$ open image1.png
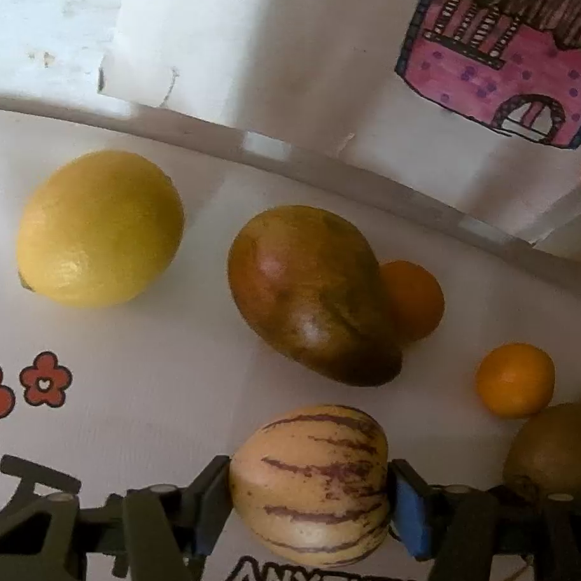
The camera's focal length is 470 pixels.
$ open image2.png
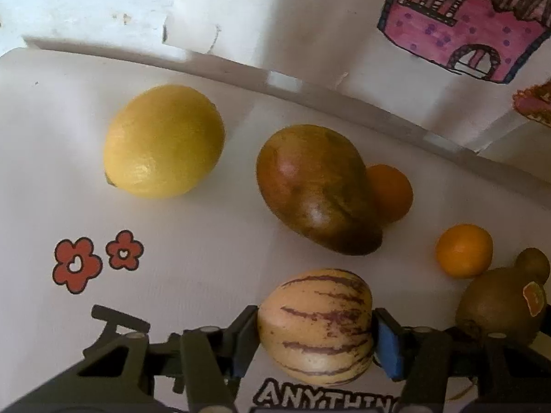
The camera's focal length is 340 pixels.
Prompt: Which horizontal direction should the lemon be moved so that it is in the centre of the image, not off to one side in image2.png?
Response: right

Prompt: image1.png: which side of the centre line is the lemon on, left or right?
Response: left

